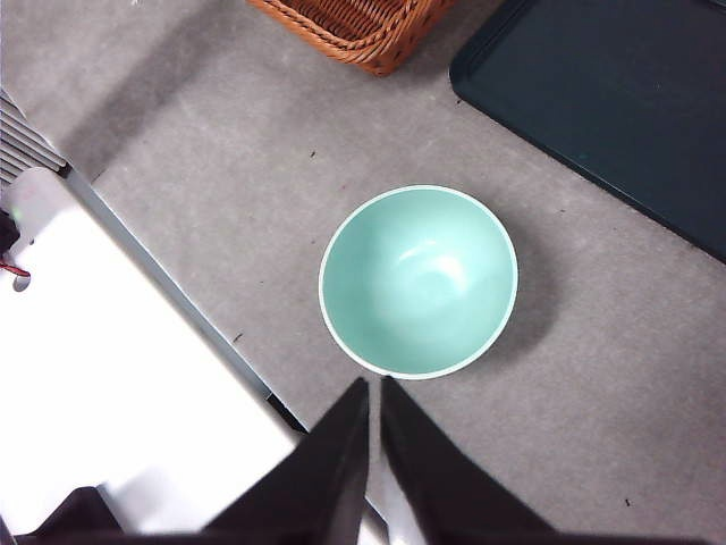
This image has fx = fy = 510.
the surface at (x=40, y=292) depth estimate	449 millimetres
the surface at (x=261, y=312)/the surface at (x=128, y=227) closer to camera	the surface at (x=261, y=312)
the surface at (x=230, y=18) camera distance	490 millimetres
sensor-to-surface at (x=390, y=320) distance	349 millimetres
